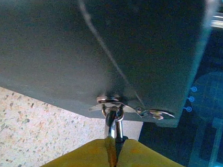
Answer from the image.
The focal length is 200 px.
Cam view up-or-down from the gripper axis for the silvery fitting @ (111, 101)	up
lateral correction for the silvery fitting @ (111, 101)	0.1 centimetres to the left
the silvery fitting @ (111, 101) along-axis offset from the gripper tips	1.2 centimetres
